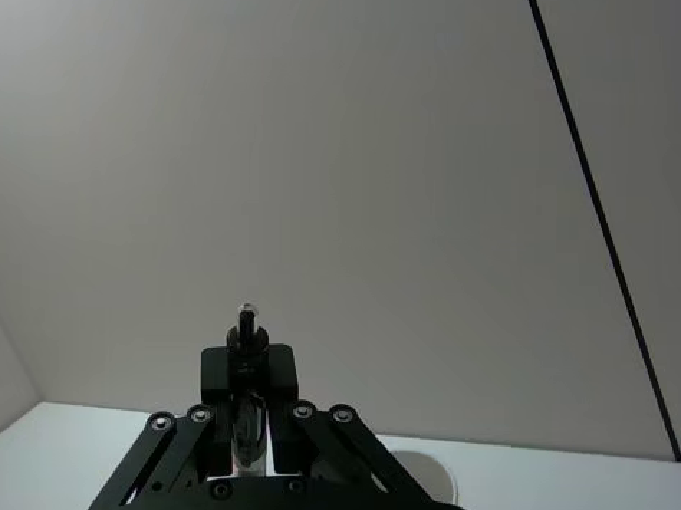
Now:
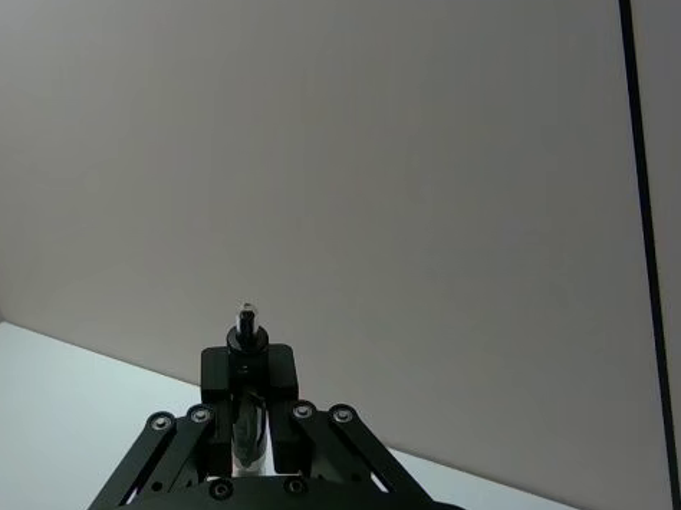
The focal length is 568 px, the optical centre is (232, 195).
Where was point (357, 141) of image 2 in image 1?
[372, 176]
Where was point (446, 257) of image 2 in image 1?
[456, 257]
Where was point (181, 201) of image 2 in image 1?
[225, 253]
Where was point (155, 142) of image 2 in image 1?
[198, 205]
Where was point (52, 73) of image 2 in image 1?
[99, 161]
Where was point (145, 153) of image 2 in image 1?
[189, 215]
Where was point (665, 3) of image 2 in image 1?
[573, 47]
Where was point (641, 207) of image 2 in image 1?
[591, 189]
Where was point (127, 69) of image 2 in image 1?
[169, 148]
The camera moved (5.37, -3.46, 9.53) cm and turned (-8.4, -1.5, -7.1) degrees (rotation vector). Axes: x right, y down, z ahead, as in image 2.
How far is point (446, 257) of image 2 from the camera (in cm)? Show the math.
Match in image 1: (456, 257)
Lens distortion: small
With the camera's turn undone = (456, 257) rotated by (8.4, 1.5, 7.1) degrees = (467, 202)
Parallax in y = 202 - 257 = -55 px
Pixels from centre = 202 - 195 = 7 px
Depth = (focal length * move down - pixels from centre * move ahead) / parallax = (568 * (-3.46) - 7 * 9.53) / (-55) = (-1965.28 - 66.71) / (-55) = -2031.99 / (-55) = 36.9 cm
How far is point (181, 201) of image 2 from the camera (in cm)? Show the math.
Match in image 1: (225, 253)
Lens distortion: small
With the camera's turn undone = (225, 253) rotated by (8.4, 1.5, 7.1) degrees = (238, 169)
Parallax in x = 238 - 181 = 57 px
Pixels from centre = 238 - 232 = 6 px
Depth = (focal length * move right - pixels from centre * move ahead) / parallax = (568 * 5.37 - 6 * 9.53) / 57 = (3050.16 - 57.18) / 57 = 2992.98 / 57 = 52.5 cm
